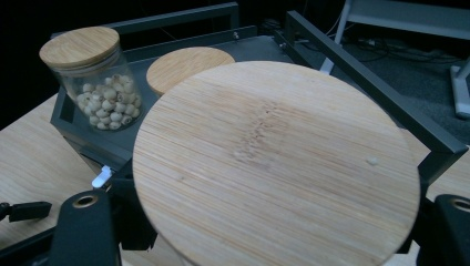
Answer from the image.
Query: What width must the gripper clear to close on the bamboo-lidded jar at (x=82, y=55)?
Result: Probably around 6.5cm.
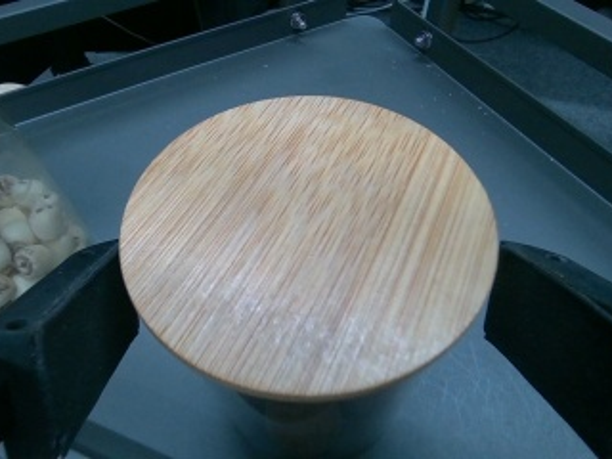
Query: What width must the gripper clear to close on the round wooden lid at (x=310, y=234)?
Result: Probably around 6.4cm.
